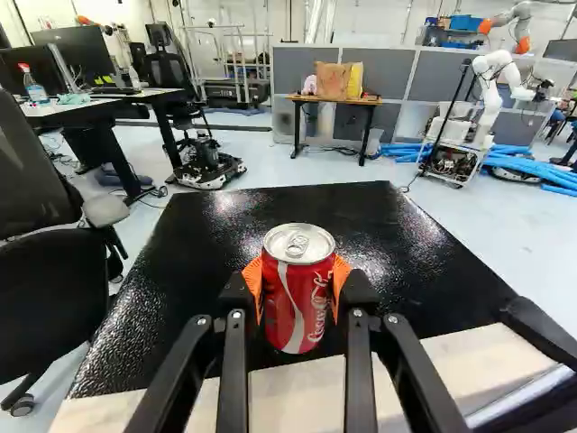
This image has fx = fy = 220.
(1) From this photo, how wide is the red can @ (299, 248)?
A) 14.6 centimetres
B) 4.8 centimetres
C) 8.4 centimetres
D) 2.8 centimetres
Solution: B
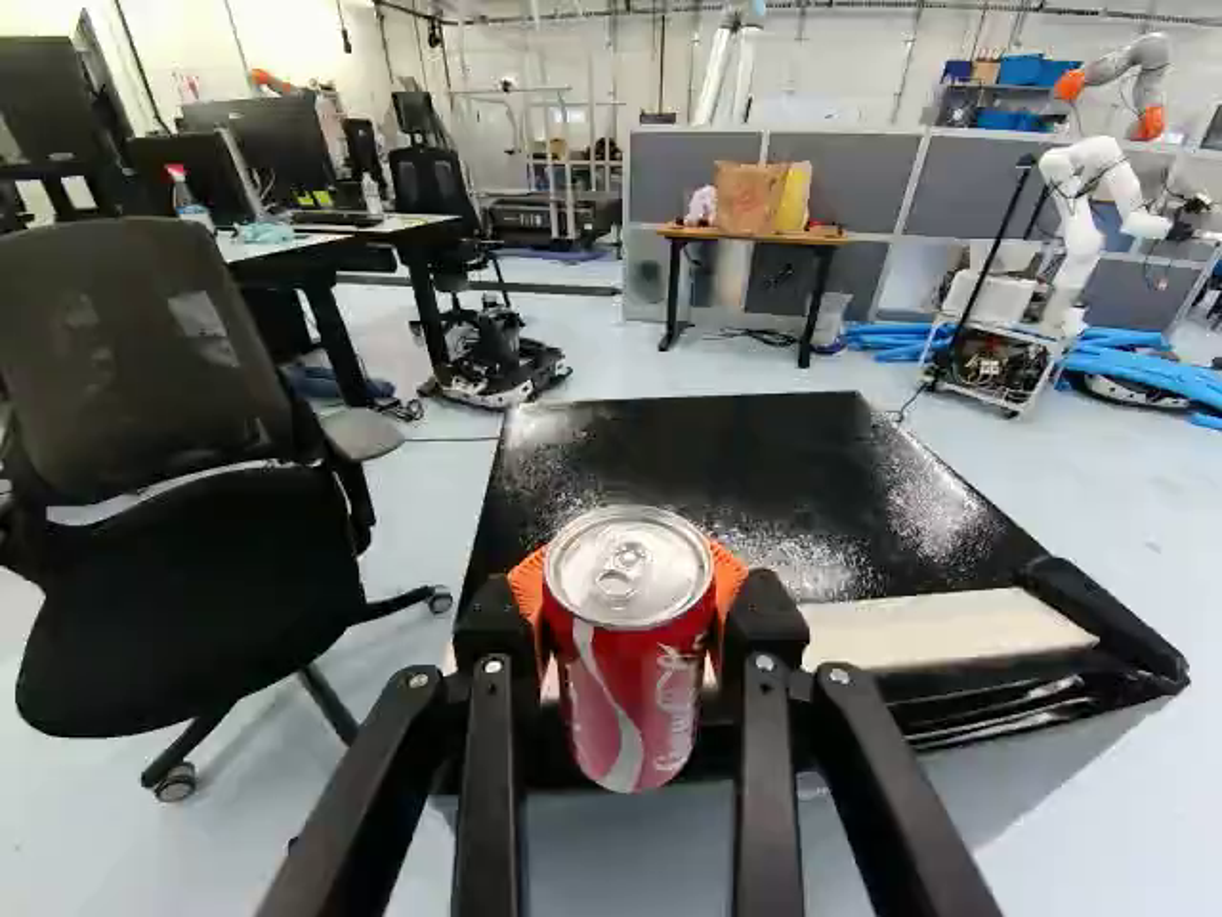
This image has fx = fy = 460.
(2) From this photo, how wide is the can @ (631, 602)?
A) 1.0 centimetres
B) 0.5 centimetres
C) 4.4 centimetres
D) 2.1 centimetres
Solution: C
